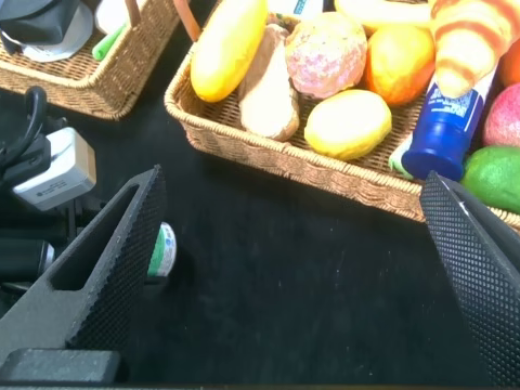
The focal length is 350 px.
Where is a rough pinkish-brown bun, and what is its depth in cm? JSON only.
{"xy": [326, 41], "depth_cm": 29.5}
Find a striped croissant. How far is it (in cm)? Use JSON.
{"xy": [478, 26], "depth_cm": 27.2}
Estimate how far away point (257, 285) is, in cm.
33.5
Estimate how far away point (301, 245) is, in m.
0.343
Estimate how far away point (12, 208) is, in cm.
22.8
